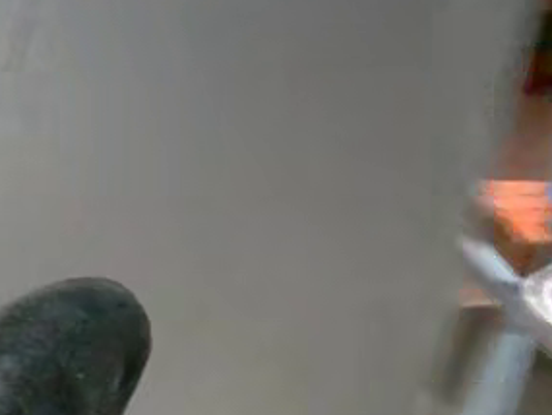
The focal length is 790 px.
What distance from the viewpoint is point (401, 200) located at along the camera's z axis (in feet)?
1.670

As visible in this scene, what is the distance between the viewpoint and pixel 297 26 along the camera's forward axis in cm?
41.0

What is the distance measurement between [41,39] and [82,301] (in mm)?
283

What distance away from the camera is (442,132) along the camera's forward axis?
0.503 metres

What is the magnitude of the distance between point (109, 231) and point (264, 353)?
148 mm

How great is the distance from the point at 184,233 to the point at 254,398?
14.6 cm

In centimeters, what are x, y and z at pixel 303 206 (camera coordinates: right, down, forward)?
(1.6, 0.0, 46.5)

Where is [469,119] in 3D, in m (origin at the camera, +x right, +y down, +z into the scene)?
(0.126, -0.057, 0.512)

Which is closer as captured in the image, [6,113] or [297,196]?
[6,113]

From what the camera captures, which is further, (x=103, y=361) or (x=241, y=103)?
(x=241, y=103)

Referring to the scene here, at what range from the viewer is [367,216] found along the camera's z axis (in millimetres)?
497

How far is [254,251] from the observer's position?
460 mm

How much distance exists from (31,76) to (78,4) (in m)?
0.037

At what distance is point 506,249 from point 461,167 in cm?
59.6

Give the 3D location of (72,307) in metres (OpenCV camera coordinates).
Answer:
(-0.023, 0.011, 0.089)

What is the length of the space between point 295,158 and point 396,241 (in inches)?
4.49

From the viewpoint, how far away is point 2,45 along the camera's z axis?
1.128 ft

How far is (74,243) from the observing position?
40.0 cm

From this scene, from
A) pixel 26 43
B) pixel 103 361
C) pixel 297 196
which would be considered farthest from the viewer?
pixel 297 196

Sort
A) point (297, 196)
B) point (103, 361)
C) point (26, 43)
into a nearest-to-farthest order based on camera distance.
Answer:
point (103, 361)
point (26, 43)
point (297, 196)

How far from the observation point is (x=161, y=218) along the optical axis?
41.8cm

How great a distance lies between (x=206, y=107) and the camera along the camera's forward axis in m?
0.403
